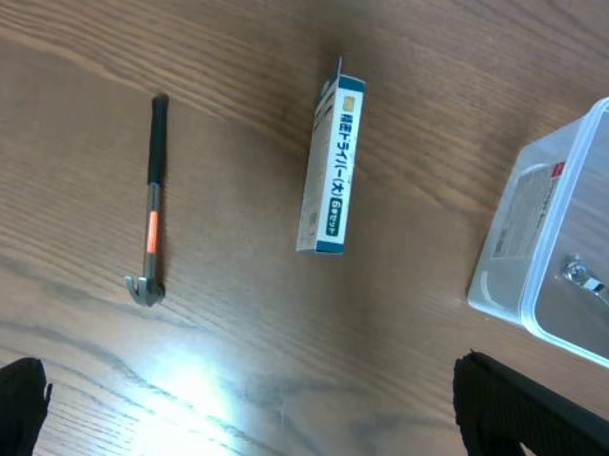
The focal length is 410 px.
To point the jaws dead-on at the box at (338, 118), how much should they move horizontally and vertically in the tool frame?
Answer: To point right at the box at (338, 118), I need to shift 2.5in to the right and 0.4in up.
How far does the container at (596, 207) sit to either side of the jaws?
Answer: To line the gripper up with the container at (596, 207), it needs to move 12.9in to the right.
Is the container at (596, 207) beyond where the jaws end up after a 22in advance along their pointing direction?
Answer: No.
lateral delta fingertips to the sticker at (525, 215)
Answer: In the left-right direction, the sticker at (525, 215) is displaced from the claw by 8.8in to the right.
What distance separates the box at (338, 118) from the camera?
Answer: Relative to the camera, the box at (338, 118) sits at a depth of 12.0in.
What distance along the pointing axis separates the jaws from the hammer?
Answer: Depth-wise, along the approach, the hammer lies in front of the fingers by 7.8in.
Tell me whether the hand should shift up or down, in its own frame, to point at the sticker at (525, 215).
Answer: To aim directly at the sticker at (525, 215), the end effector must shift, in its own frame, down.
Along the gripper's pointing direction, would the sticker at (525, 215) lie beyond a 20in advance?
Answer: No.
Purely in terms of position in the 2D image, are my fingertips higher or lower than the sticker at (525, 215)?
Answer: In the 2D image, the fingertips appear lower than the sticker at (525, 215).
